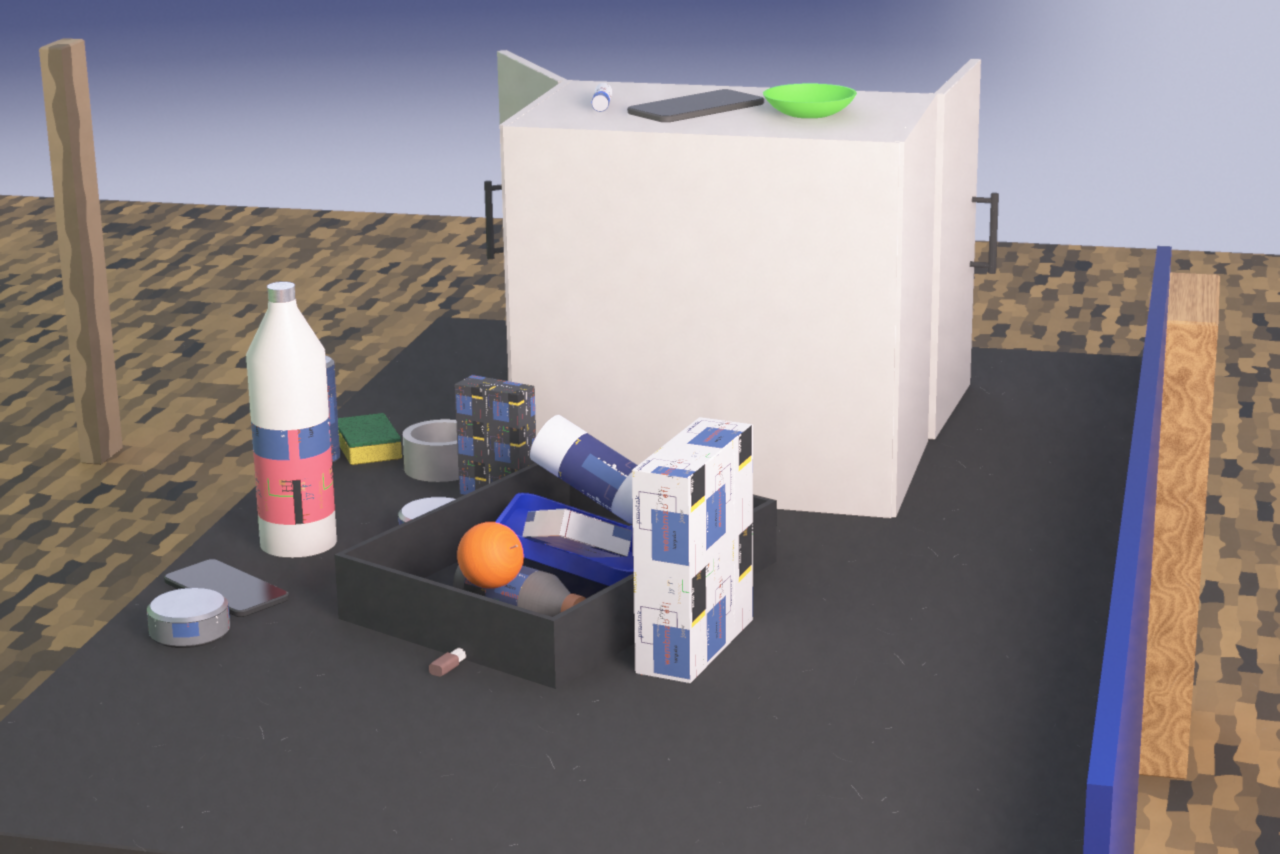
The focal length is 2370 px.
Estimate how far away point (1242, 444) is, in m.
5.417
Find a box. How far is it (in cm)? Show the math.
Pixel: (492, 429)
Endpoints: (494, 379), (498, 479)
Apparent size = sqrt((498 - 494)^2 + (479 - 379)^2) = 100 px
True size ≈ 12.0 cm
Distance = focal length * true size / apparent size = 2370 * 12.0 / 100 = 284.4 cm
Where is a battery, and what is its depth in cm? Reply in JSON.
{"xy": [601, 97], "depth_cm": 282.3}
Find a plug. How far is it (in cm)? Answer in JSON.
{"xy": [446, 662], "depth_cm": 241.6}
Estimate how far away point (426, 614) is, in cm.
246.6
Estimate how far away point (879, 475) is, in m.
2.788
